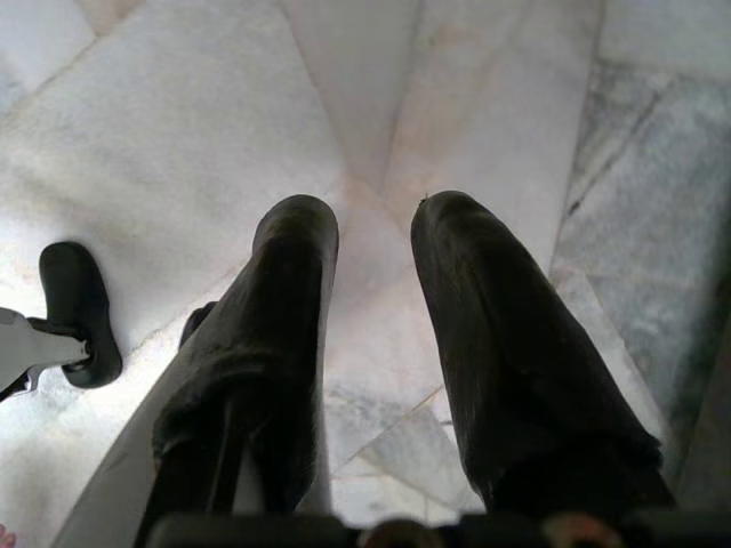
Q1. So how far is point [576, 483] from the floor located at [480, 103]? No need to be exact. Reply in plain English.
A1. A string stretched from point [576, 483] to the floor located at [480, 103] would measure 615 mm.

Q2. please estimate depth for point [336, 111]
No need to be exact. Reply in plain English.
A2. The z-distance from the camera to point [336, 111] is 606 mm.

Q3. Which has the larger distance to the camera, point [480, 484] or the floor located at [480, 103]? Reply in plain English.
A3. Of the two, point [480, 484] and the floor located at [480, 103], the farther is the floor located at [480, 103].

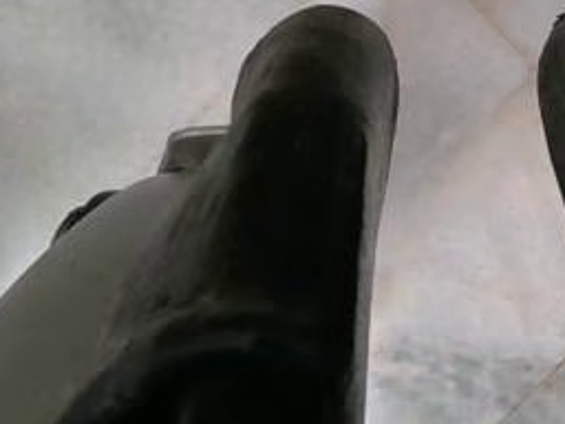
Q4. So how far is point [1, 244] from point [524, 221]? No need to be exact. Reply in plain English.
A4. A string stretched from point [1, 244] to point [524, 221] would measure 366 mm.

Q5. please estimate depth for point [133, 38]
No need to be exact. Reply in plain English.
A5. The z-distance from the camera to point [133, 38] is 625 mm.

